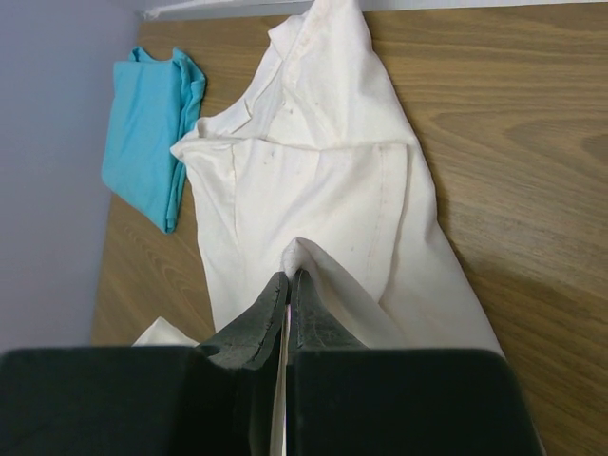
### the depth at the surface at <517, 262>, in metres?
0.193

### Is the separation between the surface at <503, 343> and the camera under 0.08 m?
No

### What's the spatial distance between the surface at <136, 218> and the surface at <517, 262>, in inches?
20.6

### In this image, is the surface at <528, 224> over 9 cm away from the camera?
Yes

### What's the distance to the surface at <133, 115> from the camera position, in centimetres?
53.6

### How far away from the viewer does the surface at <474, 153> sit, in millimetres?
210

